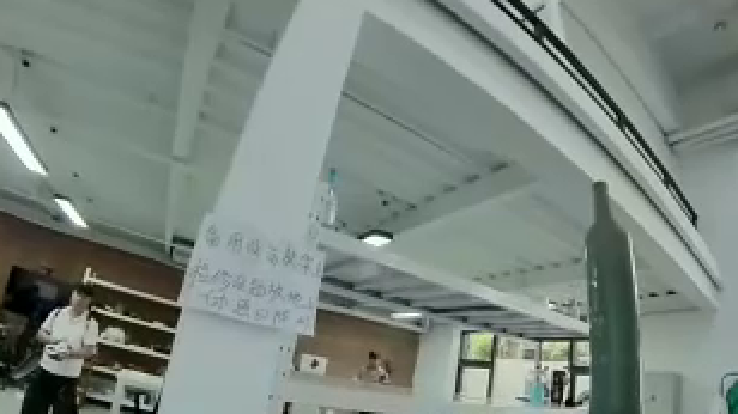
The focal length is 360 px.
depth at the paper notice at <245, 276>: 73.4 centimeters.
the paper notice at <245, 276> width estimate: 18.7 centimeters.
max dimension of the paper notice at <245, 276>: 27.4 centimeters.
